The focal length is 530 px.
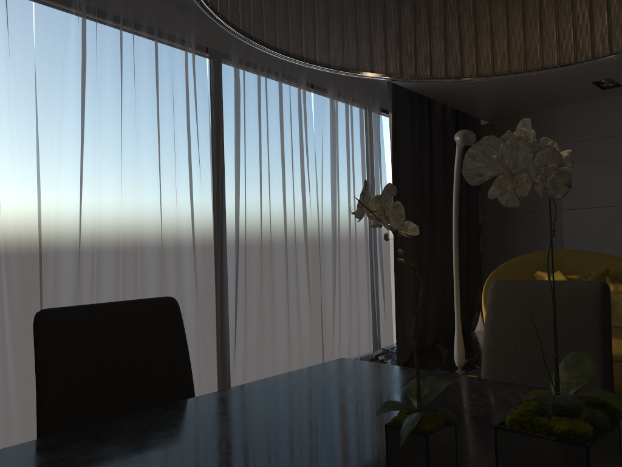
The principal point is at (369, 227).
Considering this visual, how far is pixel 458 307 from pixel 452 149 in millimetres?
2049

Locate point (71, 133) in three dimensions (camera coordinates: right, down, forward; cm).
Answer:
(-159, -50, 285)

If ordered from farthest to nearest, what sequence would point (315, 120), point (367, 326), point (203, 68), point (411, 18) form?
1. point (367, 326)
2. point (315, 120)
3. point (203, 68)
4. point (411, 18)

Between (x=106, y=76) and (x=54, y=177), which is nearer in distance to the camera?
(x=54, y=177)

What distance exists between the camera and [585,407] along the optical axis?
0.59 m

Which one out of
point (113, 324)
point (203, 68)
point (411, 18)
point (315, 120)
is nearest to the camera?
point (411, 18)

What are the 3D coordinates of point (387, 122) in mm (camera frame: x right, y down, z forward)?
(185, -1113, 5634)

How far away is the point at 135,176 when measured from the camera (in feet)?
10.3

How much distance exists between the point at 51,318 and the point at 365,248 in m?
3.82

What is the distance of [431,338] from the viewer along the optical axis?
552 cm

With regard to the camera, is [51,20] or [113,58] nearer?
[51,20]

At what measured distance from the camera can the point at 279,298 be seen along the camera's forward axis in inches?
162

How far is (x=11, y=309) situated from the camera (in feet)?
8.58

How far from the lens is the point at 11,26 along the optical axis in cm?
267

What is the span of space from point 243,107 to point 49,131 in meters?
1.38

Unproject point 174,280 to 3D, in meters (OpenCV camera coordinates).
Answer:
(-1.22, 0.32, 3.34)

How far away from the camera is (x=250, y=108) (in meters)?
3.97

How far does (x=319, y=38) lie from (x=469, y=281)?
18.3 ft

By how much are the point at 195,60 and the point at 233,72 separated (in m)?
0.29

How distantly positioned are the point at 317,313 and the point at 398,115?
201 centimetres

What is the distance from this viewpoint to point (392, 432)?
2.46 ft

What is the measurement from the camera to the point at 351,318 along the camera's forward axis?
487 cm

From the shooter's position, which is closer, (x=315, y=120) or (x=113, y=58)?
(x=113, y=58)
